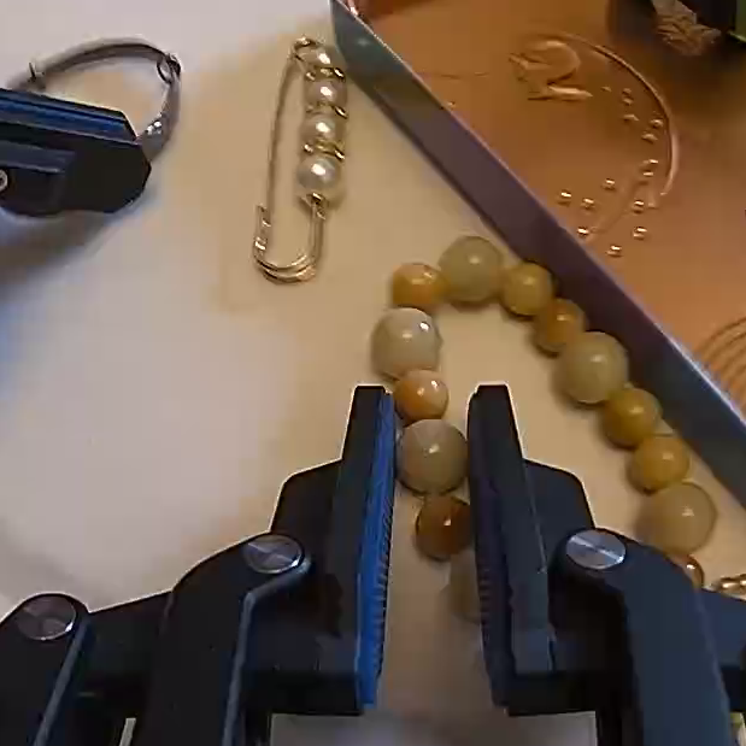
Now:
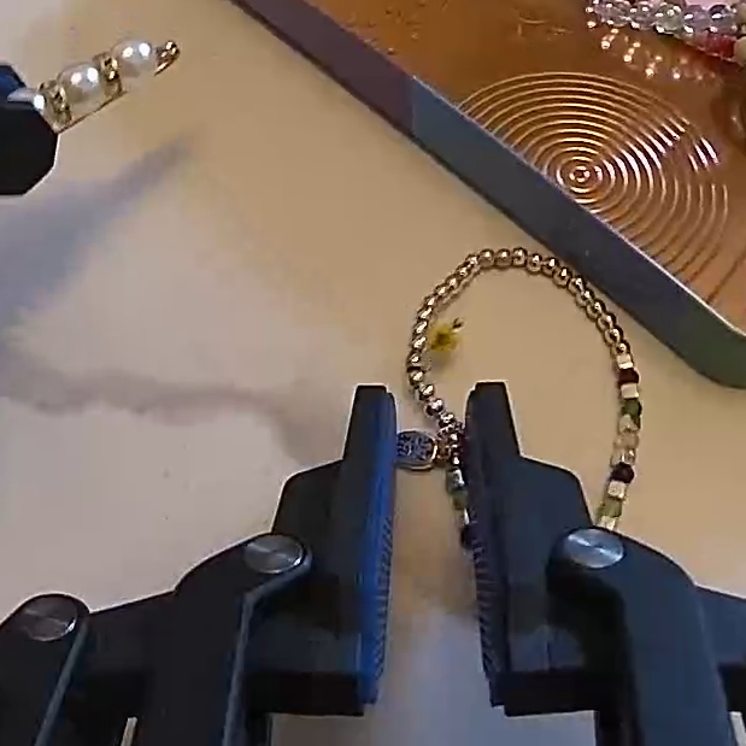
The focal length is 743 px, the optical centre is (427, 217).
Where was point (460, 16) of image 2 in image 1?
[691, 205]
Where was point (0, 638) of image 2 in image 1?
on the gripper
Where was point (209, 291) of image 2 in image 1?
hidden
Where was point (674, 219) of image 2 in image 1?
out of view
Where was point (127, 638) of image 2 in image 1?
on the gripper
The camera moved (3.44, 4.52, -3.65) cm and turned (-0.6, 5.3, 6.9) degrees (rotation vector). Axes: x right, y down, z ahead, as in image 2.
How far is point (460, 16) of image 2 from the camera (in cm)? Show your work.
Match in image 1: (691, 205)
Lens distortion: too large to triangulate
Estimated depth ~ 20.1 cm
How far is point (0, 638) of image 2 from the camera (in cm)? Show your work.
Match in image 1: it moves with the camera, so can't triangulate
Estimated depth ~ 5.9 cm
